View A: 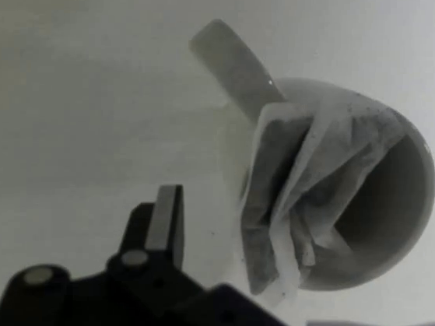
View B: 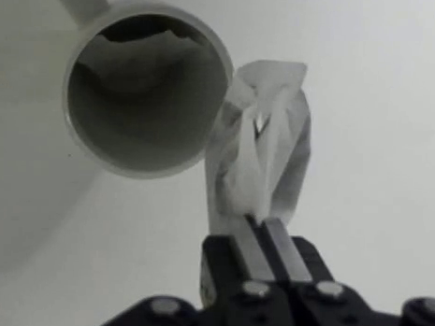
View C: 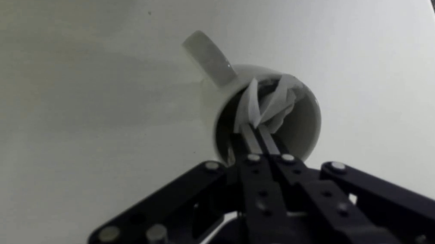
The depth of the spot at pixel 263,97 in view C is 178 millimeters.
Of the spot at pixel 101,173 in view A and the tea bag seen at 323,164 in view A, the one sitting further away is the spot at pixel 101,173 in view A.
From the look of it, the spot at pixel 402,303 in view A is 354 millimeters from the camera.
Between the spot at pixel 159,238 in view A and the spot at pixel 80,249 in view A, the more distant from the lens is the spot at pixel 80,249 in view A.
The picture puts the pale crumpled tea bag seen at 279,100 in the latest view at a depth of 174 millimeters.
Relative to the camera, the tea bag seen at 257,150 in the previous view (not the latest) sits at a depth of 174 millimeters.
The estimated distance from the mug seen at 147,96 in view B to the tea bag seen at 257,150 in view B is 205 millimeters.
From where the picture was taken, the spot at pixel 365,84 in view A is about 302 millimeters away.
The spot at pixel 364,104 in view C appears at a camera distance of 338 millimeters.
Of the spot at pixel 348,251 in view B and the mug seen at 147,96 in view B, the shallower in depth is the mug seen at 147,96 in view B.
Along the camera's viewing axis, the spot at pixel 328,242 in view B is 444 millimeters out.
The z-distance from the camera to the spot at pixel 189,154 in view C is 320 millimeters.
